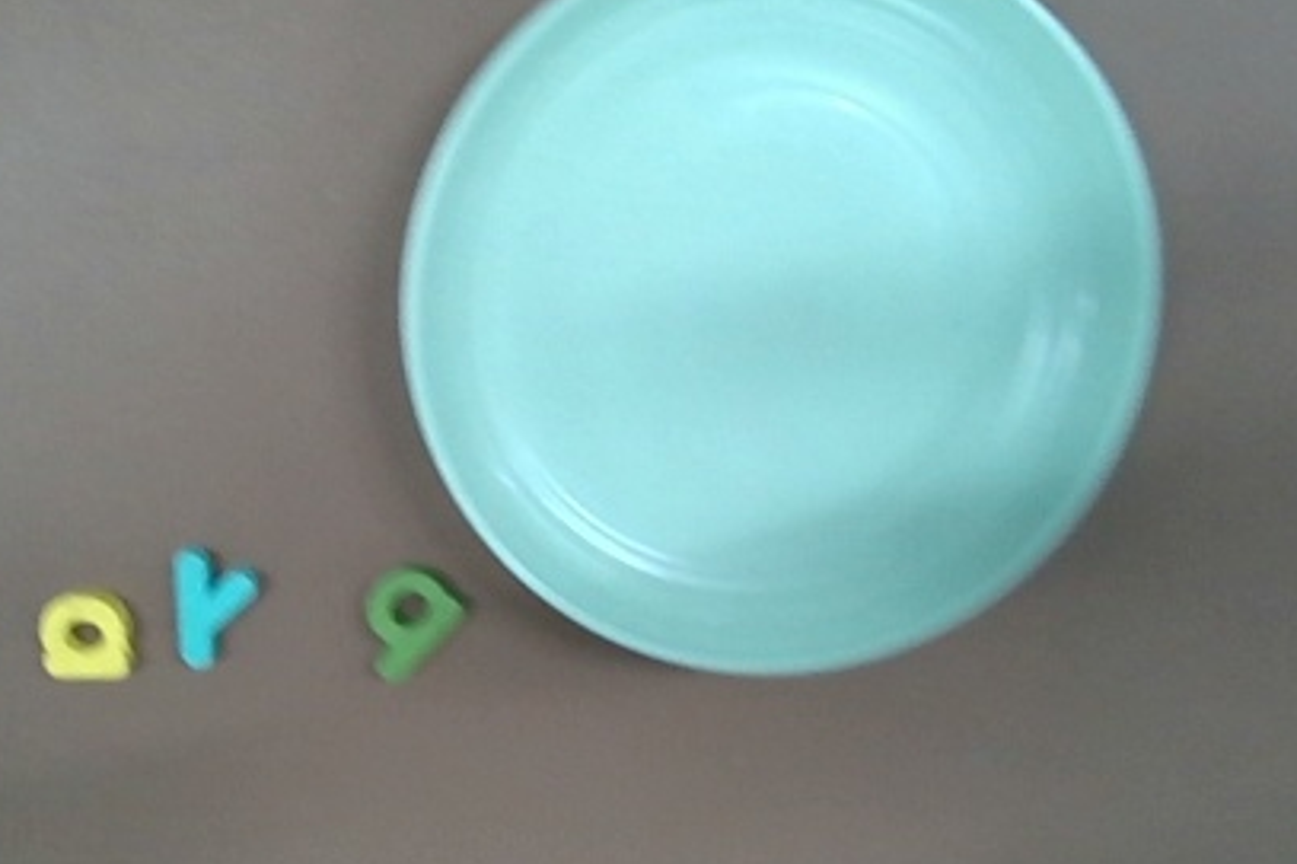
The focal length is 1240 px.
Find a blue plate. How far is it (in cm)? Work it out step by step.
Pixel: (779, 285)
Endpoints: (403, 293), (1158, 293)
Span in pixels = 1158 − 403 = 755 px
Real span ≈ 19.9 cm
Distance = focal length × real span / span in pixels = 1240 × 19.9 / 755 = 32.7 cm
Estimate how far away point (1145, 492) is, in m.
0.362
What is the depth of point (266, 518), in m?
0.360
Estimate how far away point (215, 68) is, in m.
0.331
